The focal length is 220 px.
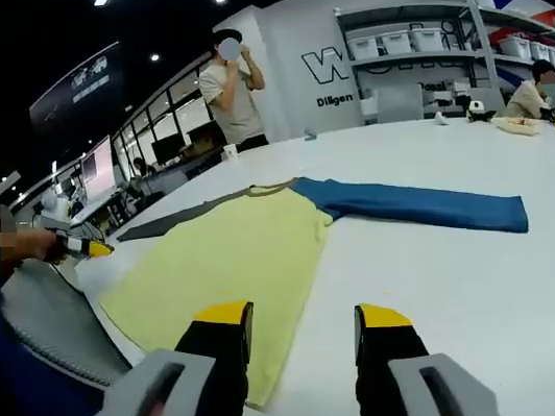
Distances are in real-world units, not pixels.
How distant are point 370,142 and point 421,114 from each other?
3.962ft

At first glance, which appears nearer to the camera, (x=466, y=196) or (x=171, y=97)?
(x=466, y=196)

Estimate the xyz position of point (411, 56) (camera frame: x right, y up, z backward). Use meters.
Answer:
(1.201, 1.409, -1.392)

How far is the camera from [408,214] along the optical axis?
25.1cm

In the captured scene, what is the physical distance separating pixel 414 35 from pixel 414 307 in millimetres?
2321

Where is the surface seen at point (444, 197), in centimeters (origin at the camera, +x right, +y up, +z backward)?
(24.2, 1.5, -25.4)

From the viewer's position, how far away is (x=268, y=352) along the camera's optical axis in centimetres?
15.4

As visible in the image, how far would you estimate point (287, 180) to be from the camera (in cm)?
55.1

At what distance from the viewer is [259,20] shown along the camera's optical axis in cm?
212.4

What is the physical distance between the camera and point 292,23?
2148 millimetres

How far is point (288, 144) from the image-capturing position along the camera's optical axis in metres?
1.102

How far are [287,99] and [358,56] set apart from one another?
1191 mm

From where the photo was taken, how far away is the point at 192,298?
0.796ft

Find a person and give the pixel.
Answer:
(228, 84)

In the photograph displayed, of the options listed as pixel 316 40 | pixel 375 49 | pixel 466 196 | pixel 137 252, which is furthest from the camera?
pixel 316 40

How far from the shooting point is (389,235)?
9.50 inches

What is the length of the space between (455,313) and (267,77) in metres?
2.913

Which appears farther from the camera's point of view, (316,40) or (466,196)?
(316,40)
